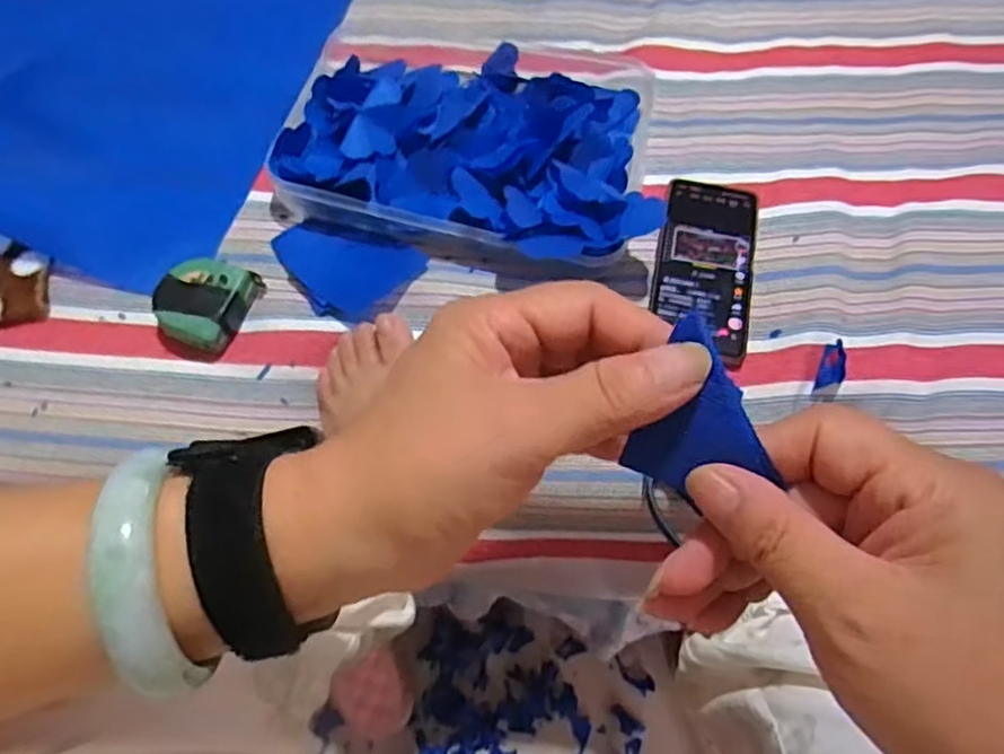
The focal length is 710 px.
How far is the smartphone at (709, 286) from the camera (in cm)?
57.3
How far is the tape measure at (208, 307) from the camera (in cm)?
55.3
